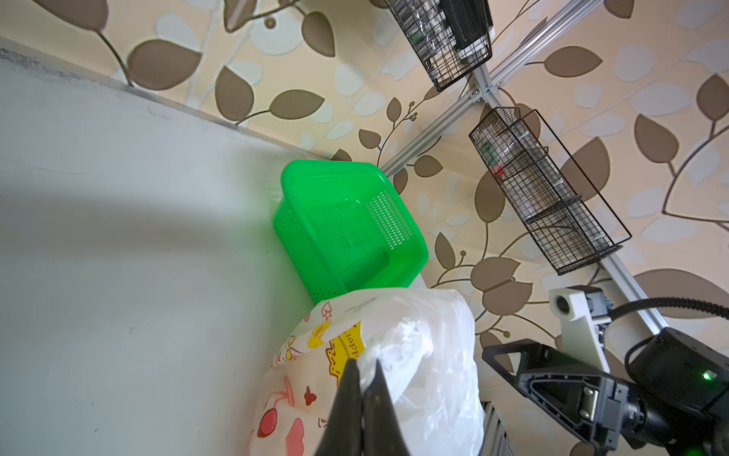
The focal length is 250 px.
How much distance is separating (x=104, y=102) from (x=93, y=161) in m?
0.095

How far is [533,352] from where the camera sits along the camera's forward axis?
324 millimetres

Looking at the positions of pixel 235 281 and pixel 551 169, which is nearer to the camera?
pixel 235 281

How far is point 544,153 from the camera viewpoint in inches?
24.51

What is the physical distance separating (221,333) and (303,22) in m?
0.439

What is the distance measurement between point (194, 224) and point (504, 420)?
0.843 m

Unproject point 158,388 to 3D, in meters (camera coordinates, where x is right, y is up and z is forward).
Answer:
(-0.189, -0.139, 0.233)

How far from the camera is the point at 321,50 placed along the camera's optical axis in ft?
1.481

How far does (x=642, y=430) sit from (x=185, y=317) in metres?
0.485

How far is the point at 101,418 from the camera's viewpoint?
0.662ft

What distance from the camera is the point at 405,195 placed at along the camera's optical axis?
2.875ft

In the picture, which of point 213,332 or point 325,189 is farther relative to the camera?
point 325,189

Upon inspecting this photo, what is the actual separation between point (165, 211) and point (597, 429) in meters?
0.521

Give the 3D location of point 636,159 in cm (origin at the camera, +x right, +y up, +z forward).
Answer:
(59.7, 14.0, 55.5)

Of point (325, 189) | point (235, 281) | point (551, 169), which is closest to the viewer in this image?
point (235, 281)

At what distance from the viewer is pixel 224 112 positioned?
0.469m

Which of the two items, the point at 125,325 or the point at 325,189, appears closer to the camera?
the point at 125,325

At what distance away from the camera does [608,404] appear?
0.818 ft

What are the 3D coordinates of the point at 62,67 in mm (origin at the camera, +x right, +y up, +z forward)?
(-367, 182, 308)

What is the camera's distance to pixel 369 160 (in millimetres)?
812

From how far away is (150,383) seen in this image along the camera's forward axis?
23.1 centimetres

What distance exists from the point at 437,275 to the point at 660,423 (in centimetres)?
54.9

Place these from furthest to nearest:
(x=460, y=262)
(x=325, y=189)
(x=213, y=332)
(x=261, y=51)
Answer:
(x=460, y=262) → (x=325, y=189) → (x=261, y=51) → (x=213, y=332)
